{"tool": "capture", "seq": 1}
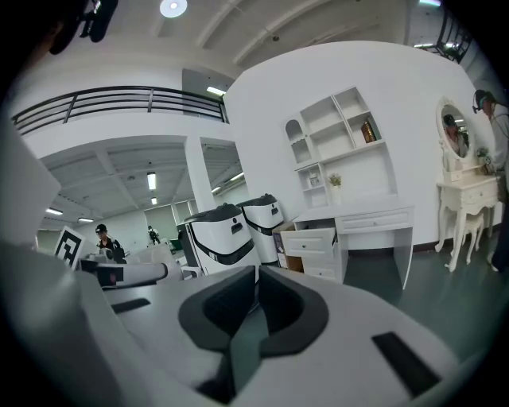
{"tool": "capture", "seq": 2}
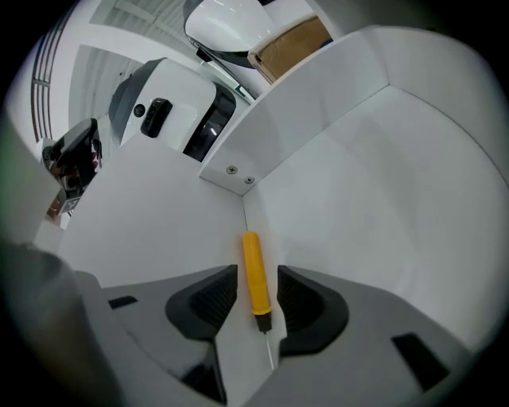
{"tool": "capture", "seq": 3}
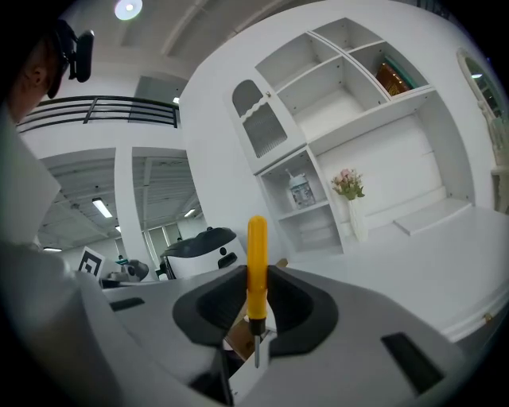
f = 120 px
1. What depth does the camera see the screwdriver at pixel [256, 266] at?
0.3 ft
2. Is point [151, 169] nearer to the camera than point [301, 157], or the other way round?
point [301, 157]
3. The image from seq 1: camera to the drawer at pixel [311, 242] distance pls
2.6 ft
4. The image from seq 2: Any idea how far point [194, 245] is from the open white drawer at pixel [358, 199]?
0.6 ft
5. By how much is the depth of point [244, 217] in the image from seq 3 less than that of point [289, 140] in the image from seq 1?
0.9 ft
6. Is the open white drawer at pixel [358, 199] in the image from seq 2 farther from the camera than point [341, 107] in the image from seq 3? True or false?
false
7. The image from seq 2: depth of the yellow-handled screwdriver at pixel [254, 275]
0.4 ft
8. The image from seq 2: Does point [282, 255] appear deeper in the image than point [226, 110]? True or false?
false
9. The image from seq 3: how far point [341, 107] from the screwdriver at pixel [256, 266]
2.9 ft
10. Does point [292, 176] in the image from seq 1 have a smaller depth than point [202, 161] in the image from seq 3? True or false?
false
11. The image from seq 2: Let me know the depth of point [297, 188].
0.4 ft
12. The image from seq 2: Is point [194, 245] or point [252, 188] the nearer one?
point [194, 245]
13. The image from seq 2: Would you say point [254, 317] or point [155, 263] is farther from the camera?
point [254, 317]
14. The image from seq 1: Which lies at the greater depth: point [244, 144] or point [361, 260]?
point [244, 144]
